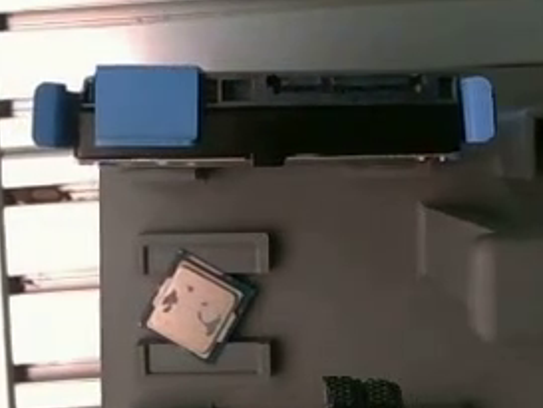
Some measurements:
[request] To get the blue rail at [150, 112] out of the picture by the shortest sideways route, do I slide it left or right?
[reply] Left
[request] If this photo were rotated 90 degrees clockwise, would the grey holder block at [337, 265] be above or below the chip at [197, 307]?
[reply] Below
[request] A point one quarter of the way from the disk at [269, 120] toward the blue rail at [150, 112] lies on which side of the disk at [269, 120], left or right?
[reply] Left
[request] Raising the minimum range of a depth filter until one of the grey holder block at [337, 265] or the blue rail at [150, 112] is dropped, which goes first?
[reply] The blue rail
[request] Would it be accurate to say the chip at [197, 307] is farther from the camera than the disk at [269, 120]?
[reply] Yes
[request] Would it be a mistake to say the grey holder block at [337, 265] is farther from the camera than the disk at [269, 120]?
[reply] No
